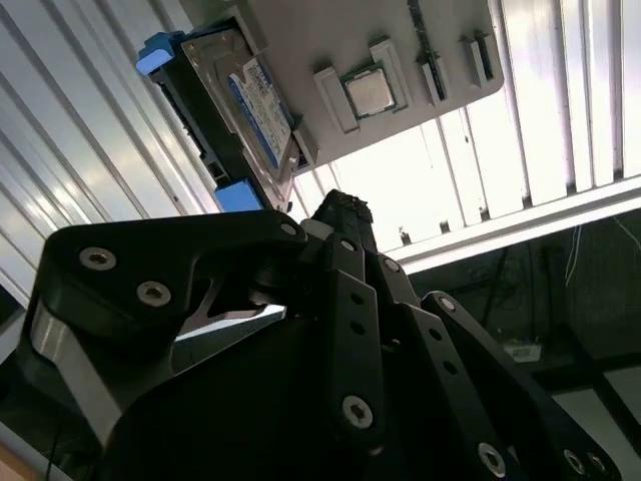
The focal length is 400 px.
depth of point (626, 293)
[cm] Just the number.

145.1

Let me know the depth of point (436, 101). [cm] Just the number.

30.5

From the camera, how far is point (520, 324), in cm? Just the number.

153.8

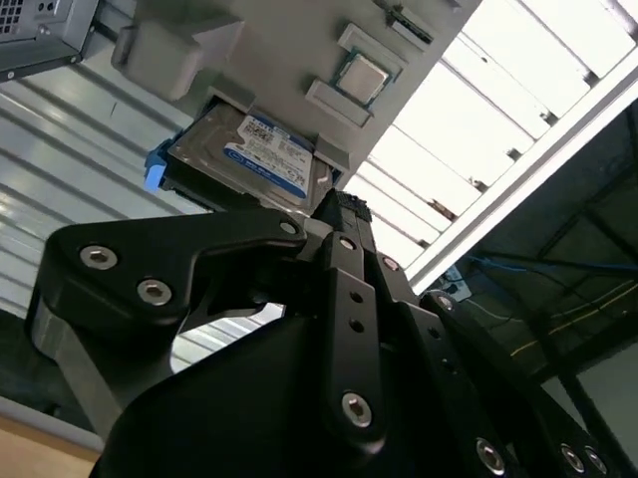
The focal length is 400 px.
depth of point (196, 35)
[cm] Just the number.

20.5

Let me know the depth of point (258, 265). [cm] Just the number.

10.5

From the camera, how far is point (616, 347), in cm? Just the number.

143.1

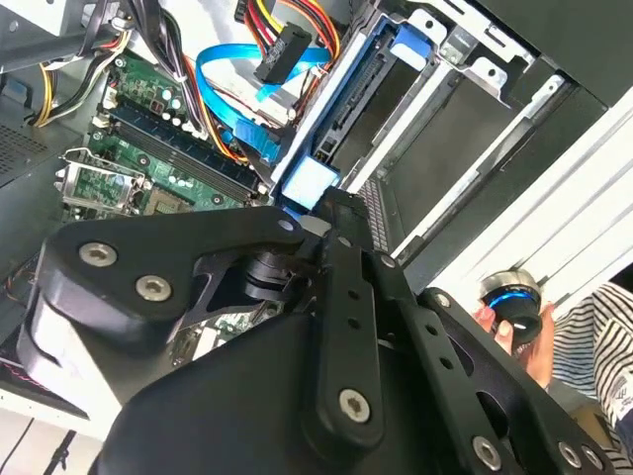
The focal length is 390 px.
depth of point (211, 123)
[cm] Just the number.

28.6

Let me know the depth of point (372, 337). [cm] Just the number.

8.1

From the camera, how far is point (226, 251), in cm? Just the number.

9.2

